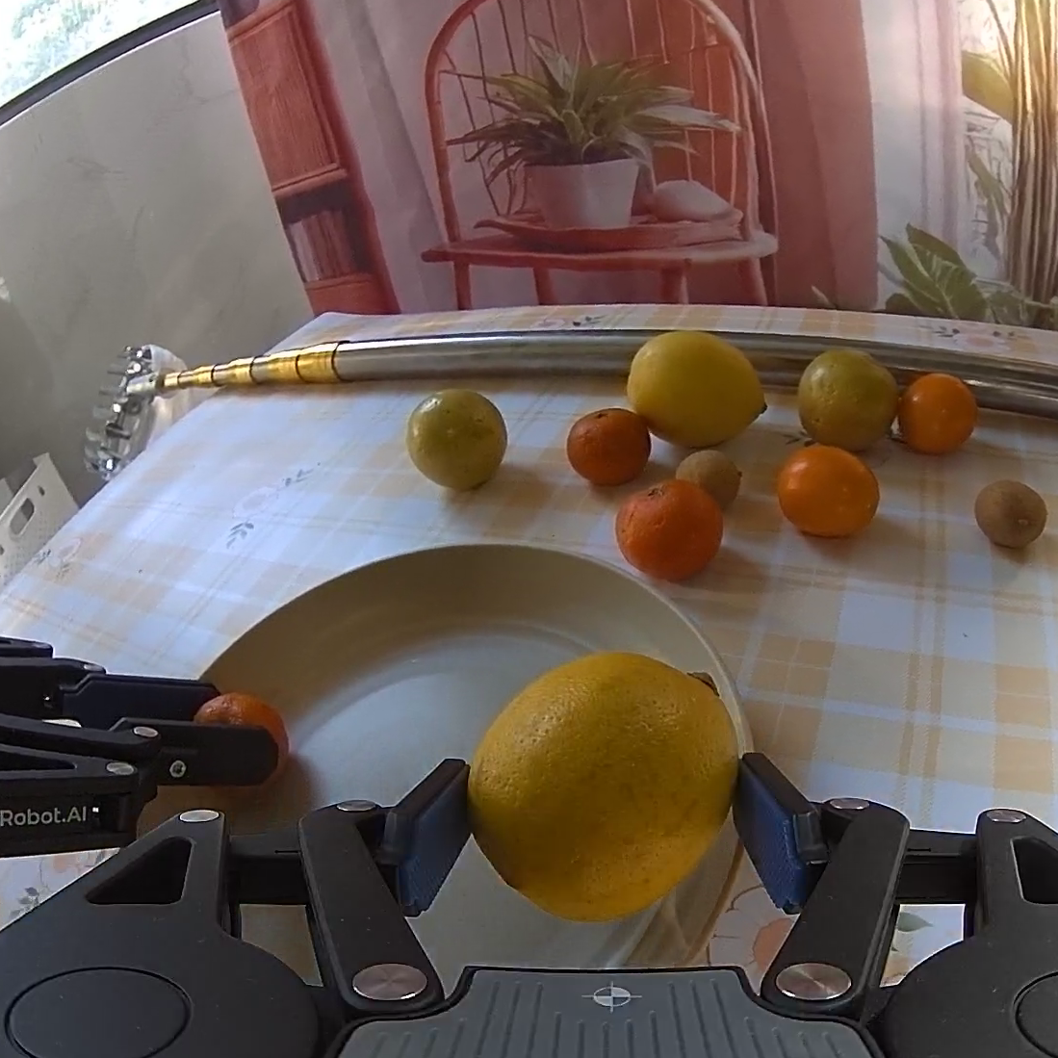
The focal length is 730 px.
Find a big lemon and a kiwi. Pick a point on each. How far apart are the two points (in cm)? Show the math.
Big lemon: at (601, 779), depth ≈ 11.7 cm
Kiwi: at (1008, 509), depth ≈ 24.6 cm
Offset across the image ≈ 16.9 cm
Depth offset = 24.6 - 11.7 = 12.9 cm
Straight-line distance = √(offset across the image² + depth offset²) = √(16.9² + 12.9²) = 21.3 cm
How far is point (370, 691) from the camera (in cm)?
25.1
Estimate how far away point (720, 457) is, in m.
0.292
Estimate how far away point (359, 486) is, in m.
0.368
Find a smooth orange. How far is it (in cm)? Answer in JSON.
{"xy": [826, 492], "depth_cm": 26.4}
